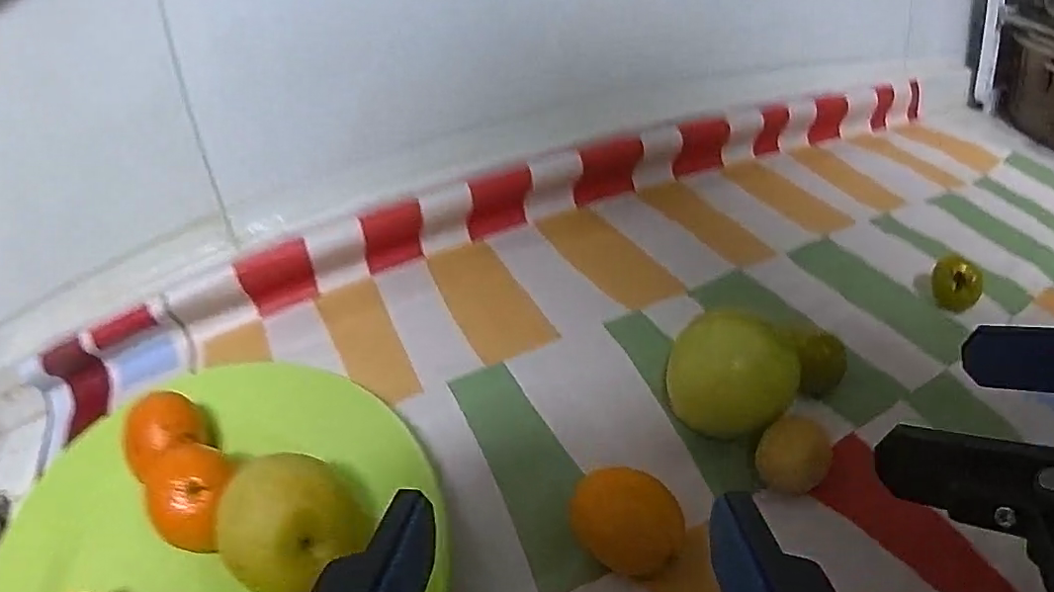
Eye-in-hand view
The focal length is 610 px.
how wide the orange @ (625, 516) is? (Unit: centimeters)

3.7 centimeters

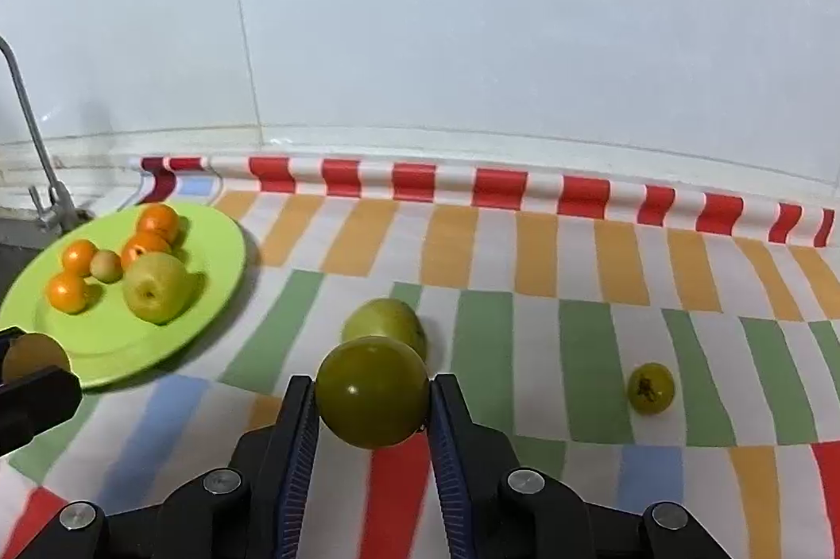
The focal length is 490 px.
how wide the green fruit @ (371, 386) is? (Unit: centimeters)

2.7 centimeters

